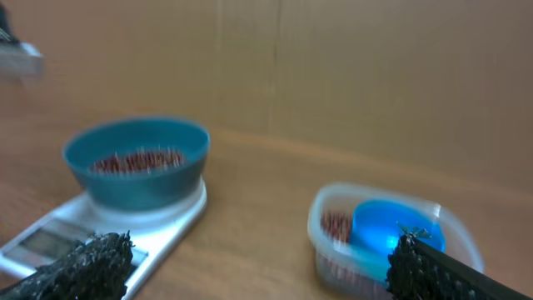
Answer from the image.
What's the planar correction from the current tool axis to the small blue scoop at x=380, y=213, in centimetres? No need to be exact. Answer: right by 13 centimetres, down by 12 centimetres
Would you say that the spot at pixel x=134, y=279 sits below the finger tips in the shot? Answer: yes
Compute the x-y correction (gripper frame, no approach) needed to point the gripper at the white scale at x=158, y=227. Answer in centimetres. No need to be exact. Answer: left by 13 centimetres, down by 14 centimetres
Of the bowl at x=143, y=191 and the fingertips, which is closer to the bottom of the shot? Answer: the fingertips
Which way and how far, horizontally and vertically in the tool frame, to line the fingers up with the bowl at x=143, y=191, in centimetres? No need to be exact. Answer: left by 13 centimetres, down by 9 centimetres
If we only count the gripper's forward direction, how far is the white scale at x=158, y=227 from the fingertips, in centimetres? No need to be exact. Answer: 18 centimetres
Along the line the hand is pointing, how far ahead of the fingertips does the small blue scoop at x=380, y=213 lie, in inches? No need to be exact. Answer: 7 inches
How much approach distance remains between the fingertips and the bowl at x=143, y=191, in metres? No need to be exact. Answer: 0.17 metres
